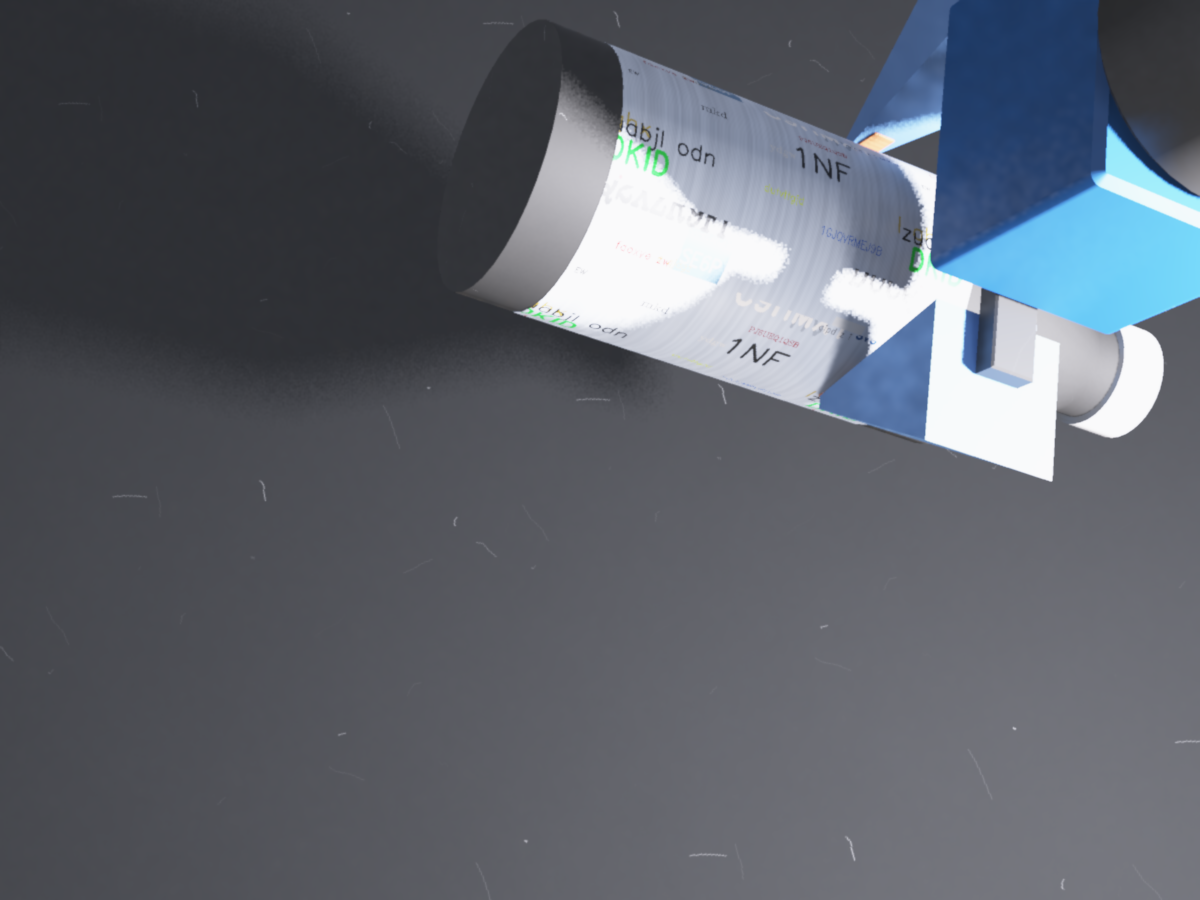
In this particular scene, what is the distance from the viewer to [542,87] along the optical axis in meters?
0.402

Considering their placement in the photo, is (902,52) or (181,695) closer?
(902,52)

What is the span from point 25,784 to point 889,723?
0.318 meters

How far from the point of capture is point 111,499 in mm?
716

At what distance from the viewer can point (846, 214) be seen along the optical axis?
0.419 metres

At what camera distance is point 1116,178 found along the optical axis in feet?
1.088

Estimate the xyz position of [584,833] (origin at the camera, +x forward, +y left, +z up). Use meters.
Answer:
(0.666, 0.006, -0.139)

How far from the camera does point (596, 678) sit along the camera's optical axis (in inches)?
27.11

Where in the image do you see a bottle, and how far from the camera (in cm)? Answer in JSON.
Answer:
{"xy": [716, 232], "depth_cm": 40.5}

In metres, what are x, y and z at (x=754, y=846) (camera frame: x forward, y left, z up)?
(0.664, -0.056, -0.143)

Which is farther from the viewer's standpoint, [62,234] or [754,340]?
[62,234]

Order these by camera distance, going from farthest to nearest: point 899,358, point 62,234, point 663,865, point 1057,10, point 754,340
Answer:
point 62,234
point 663,865
point 754,340
point 899,358
point 1057,10

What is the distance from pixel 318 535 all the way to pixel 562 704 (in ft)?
0.380

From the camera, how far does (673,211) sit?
40.1 cm

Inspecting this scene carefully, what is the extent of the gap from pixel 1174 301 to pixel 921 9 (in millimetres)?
101

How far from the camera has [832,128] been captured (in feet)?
2.567

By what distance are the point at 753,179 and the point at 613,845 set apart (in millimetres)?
327

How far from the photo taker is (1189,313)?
749 millimetres
